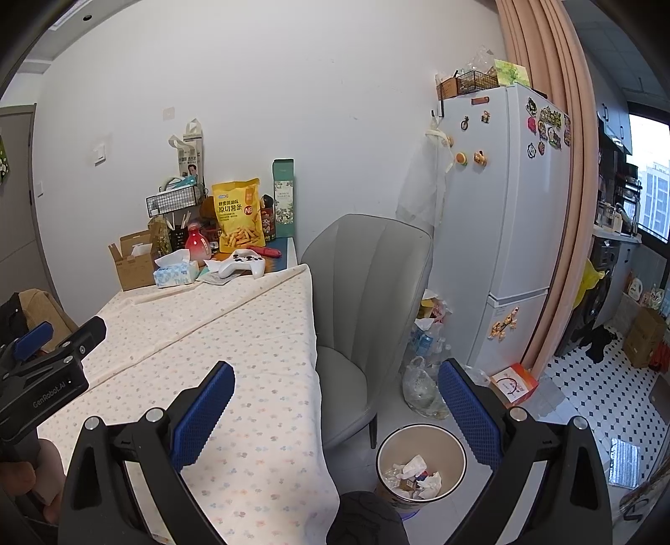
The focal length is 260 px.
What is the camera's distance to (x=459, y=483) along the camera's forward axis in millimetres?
442

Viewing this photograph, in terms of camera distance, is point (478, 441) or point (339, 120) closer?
point (478, 441)

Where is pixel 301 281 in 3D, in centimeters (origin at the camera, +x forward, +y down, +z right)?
(73.6, -1.8, -9.5)

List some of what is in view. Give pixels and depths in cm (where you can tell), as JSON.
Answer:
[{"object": "grey shell-backed chair", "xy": [369, 294], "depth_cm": 76.9}, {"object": "white fridge", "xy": [507, 235], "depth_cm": 79.7}, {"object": "trash bin", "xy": [421, 465], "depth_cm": 67.0}, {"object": "pink curtain", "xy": [581, 140]}]

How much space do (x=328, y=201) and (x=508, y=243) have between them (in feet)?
2.696

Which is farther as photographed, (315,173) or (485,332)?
(315,173)

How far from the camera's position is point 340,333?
887mm

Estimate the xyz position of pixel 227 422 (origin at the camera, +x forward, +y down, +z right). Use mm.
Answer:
(319, 199, -158)

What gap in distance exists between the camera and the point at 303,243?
124.7cm

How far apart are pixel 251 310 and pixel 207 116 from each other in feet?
3.223

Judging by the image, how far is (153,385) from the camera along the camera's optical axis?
363 millimetres

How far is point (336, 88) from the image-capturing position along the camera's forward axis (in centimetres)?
94.7

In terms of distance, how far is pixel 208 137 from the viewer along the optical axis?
0.946m

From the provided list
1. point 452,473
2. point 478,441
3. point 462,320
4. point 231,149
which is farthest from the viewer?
point 462,320

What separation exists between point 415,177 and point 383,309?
0.816 m

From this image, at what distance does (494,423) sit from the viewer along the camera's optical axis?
6.3cm

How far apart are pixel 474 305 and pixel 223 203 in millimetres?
1162

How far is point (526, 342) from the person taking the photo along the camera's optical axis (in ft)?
3.660
